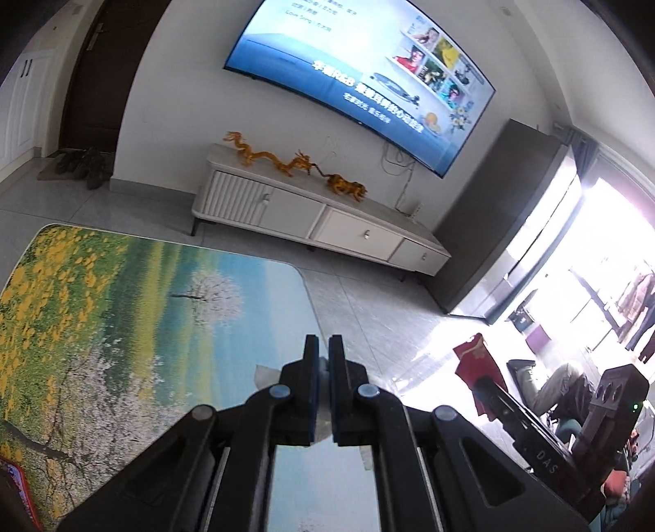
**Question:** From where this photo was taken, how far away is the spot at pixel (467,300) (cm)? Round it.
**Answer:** 178

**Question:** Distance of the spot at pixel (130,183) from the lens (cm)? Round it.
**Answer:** 105

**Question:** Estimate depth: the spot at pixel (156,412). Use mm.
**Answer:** 203

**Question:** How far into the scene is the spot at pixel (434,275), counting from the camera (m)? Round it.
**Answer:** 1.96

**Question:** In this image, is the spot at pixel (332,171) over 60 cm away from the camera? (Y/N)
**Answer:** Y.

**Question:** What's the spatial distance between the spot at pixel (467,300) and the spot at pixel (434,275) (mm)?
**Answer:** 355

